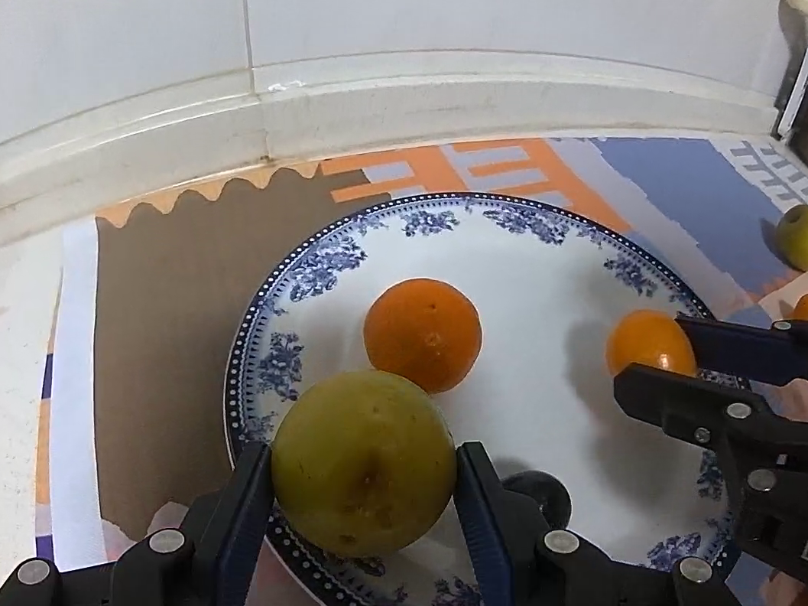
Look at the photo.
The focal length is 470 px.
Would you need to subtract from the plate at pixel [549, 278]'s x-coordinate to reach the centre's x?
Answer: Yes
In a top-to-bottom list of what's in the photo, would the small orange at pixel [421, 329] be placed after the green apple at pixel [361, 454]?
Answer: No
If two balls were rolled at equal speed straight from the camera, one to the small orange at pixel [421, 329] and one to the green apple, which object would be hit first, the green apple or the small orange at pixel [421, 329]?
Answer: The green apple
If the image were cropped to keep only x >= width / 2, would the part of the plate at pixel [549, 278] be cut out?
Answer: No
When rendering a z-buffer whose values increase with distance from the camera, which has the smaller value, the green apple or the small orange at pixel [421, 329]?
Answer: The green apple
